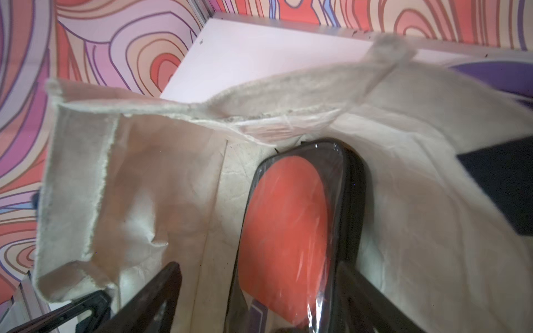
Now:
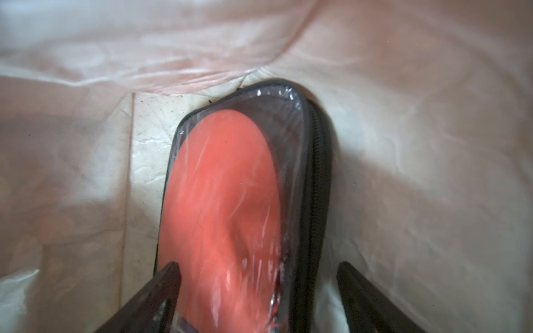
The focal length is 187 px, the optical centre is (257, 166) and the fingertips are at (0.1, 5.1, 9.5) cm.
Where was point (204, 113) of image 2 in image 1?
[278, 157]
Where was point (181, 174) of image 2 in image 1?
[259, 197]
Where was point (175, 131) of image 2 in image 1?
[256, 168]
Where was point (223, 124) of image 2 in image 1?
[291, 165]
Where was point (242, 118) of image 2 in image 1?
[304, 161]
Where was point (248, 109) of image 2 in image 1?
[308, 155]
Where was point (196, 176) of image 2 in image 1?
[270, 198]
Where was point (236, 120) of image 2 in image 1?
[300, 163]
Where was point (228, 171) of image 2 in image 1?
[293, 195]
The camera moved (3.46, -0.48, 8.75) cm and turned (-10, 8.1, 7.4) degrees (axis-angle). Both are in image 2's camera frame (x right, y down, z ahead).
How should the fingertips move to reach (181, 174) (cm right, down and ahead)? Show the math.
Match in image 1: (259, 197)
Lens distortion: small
With the camera's turn undone = (259, 197) rotated by (10, -8.1, -7.4) degrees = (234, 165)
Disparity in x = 234 - 181 = 53 px
Pixels from centre = 234 - 257 = -23 px
Depth = (focal length * move right - pixels from centre * move ahead) / disparity = (187 * 3.46 - (-23) * 8.75) / 53 = (647.02 - (-201.25)) / 53 = 848.27 / 53 = 16.0 cm
Right of the camera = (x - centre x) * depth / focal length = (181 - 257) * 16.0 / 187 = -6.5 cm
Down from the camera = (y - centre y) * depth / focal length = (174 - 166) * 16.0 / 187 = 0.7 cm
From the fingertips = (right, down, depth) - fingertips = (-6.5, 0.7, 16.0) - (0.1, 5.1, 9.5) = (-6.6, -4.4, 6.5) cm
Would the fingertips close on that exact spot? no
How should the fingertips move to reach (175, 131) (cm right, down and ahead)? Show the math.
Match in image 1: (256, 168)
Lens distortion: small
With the camera's turn undone = (256, 168) rotated by (10, -8.1, -7.4) degrees = (227, 137)
Disparity in x = 227 - 175 = 52 px
Pixels from centre = 227 - 257 = -30 px
Depth = (focal length * move right - pixels from centre * move ahead) / disparity = (187 * 3.46 - (-30) * 8.75) / 52 = (647.02 - (-262.5)) / 52 = 909.52 / 52 = 17.5 cm
Right of the camera ≈ -7.6 cm
Down from the camera ≈ -3.1 cm
From the fingertips = (right, down, depth) - fingertips = (-7.6, -3.1, 17.5) - (0.1, 5.1, 9.5) = (-7.7, -8.2, 8.0) cm
Would the fingertips close on that exact spot? no
